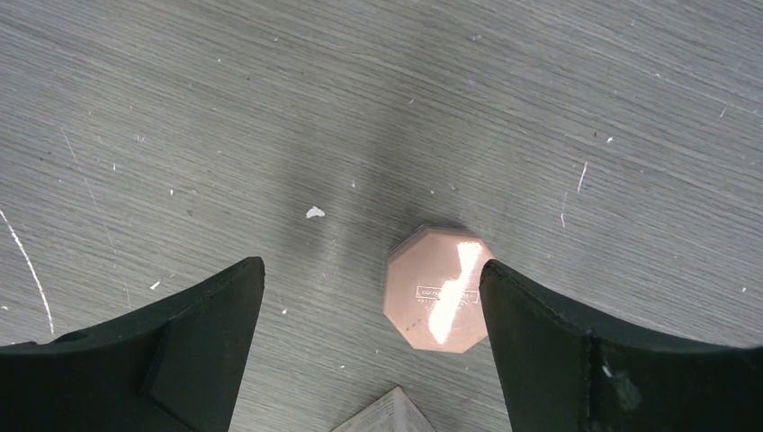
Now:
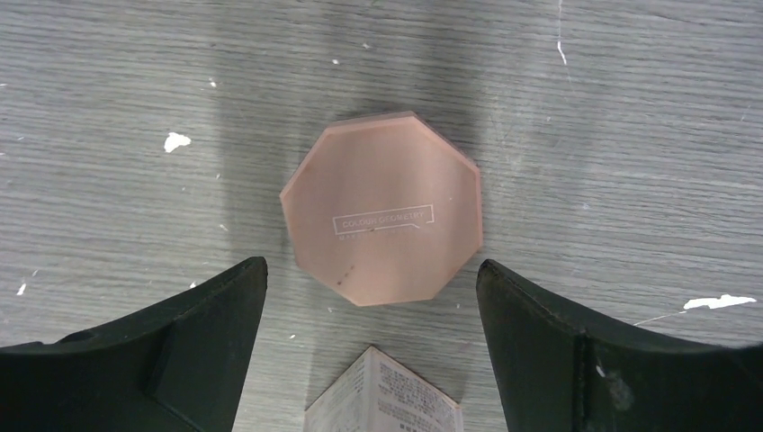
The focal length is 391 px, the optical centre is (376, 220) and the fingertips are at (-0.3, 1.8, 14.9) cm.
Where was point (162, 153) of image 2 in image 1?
[303, 217]
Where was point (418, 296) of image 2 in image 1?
[454, 349]
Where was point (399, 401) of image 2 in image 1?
[417, 429]
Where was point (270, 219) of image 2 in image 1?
[360, 278]
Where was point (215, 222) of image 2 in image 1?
[319, 270]
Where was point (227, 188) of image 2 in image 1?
[337, 250]
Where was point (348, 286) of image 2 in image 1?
[412, 333]
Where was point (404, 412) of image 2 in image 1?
out of view
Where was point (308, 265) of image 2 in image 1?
[391, 313]
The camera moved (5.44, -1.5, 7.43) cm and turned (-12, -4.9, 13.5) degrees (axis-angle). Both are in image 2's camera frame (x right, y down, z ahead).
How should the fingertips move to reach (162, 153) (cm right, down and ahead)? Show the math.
Match in image 1: (303, 217)
Lens distortion: small
With the camera's turn undone = (303, 217) rotated by (12, 4.9, -13.5) degrees = (328, 149)
Shift in x = 328 − 162 = 166 px
Pixels from centre = 328 − 376 = -48 px
Depth = (focal length × move right − pixels from centre × move ahead) ÷ shift = (391 × 5.44 − (-48) × 7.43) ÷ 166 = (2127.04 − (-356.64)) ÷ 166 = 2483.68 ÷ 166 = 15.0 cm
Right of the camera = (x − centre x) × depth ÷ focal length = (162 − 376) × 15.0 ÷ 391 = -8.2 cm
Down from the camera = (y − centre y) × depth ÷ focal length = (153 − 220) × 15.0 ÷ 391 = -2.6 cm
From the fingertips = (right, down, depth) − fingertips = (-8.2, -2.6, 15.0) − (-0.3, 1.8, 14.9) = (-7.9, -4.4, 0.1) cm
Between the fingers? no
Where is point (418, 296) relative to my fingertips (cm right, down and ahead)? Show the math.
Match in image 1: (454, 349)
Lens distortion: small
With the camera's turn undone = (454, 349) rotated by (12, 4.9, -13.5) degrees = (504, 241)
Shift in x = 504 − 418 = 86 px
Pixels from centre = 504 − 376 = 128 px
Depth = (focal length × move right − pixels from centre × move ahead) ÷ shift = (391 × 5.44 − 128 × 7.43) ÷ 86 = (2127.04 − 951.04) ÷ 86 = 1176 ÷ 86 = 13.7 cm
Right of the camera = (x − centre x) × depth ÷ focal length = (418 − 376) × 13.7 ÷ 391 = 1.5 cm
Down from the camera = (y − centre y) × depth ÷ focal length = (296 − 220) × 13.7 ÷ 391 = 2.7 cm
From the fingertips = (right, down, depth) − fingertips = (1.5, 2.7, 13.7) − (-0.3, 1.8, 14.9) = (1.8, 0.9, -1.2) cm
Between the fingers? yes
